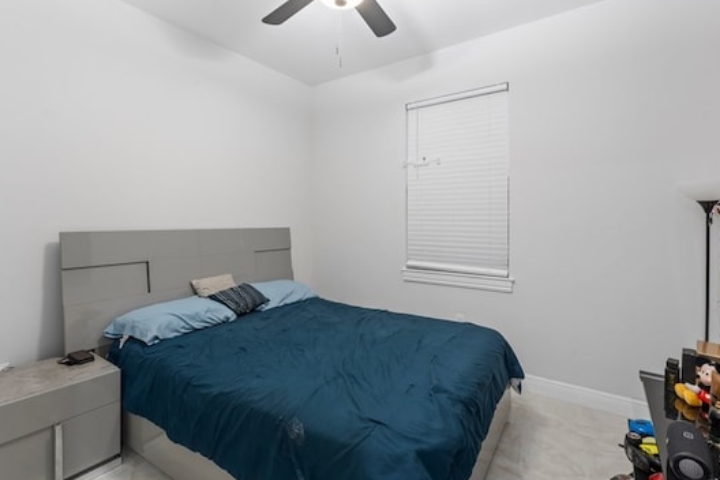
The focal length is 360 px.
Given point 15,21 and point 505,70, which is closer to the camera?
point 15,21

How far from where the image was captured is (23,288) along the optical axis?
2160 millimetres

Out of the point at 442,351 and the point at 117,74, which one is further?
the point at 117,74

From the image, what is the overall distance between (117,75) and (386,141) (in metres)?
2.30

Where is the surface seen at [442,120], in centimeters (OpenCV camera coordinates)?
(76, -110, 331)

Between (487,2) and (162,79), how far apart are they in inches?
99.6

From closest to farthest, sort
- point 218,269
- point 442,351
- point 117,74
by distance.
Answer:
point 442,351 → point 117,74 → point 218,269

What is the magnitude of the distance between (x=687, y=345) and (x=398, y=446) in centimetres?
233

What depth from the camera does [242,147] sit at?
3.45 metres

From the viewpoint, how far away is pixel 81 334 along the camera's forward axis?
2.25 m

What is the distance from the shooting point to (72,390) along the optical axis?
188 centimetres

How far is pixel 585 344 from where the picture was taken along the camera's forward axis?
2.75 metres

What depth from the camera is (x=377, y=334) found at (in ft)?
7.75

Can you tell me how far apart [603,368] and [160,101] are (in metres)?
3.90

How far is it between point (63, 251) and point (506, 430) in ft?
9.91

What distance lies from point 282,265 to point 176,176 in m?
1.32

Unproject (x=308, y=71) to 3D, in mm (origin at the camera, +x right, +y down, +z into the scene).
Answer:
(-541, -1789, 3777)

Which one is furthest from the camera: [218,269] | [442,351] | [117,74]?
[218,269]

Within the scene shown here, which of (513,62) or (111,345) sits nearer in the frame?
(111,345)

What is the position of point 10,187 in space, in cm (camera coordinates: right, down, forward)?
(-206, -31, 209)

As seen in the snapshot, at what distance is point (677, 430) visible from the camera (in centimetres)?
114

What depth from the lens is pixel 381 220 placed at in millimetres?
3730

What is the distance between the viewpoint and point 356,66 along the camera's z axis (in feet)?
11.9
